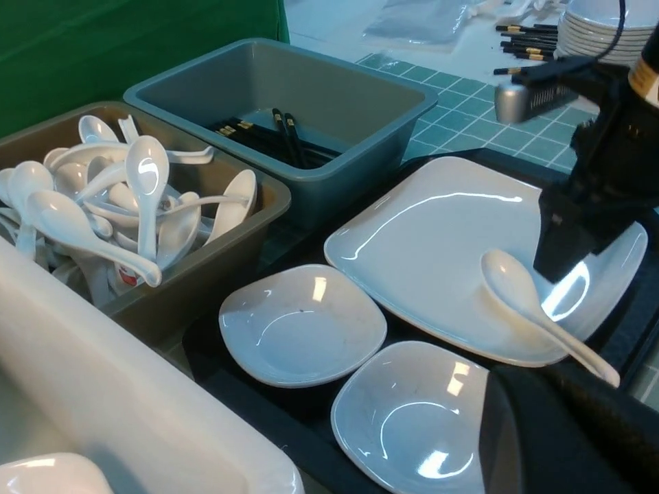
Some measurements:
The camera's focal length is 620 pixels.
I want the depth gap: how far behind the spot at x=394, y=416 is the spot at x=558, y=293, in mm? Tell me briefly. Looks like 105 mm.
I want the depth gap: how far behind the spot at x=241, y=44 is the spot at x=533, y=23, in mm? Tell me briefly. Looks like 276 mm.
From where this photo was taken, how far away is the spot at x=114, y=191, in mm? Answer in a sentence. Its depth is about 550 mm.
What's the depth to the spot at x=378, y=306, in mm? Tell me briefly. 547 mm from the camera.
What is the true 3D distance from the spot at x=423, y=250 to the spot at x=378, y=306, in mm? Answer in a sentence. I get 94 mm.
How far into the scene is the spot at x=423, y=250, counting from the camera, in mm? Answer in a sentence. It's roughly 611 mm from the lens.
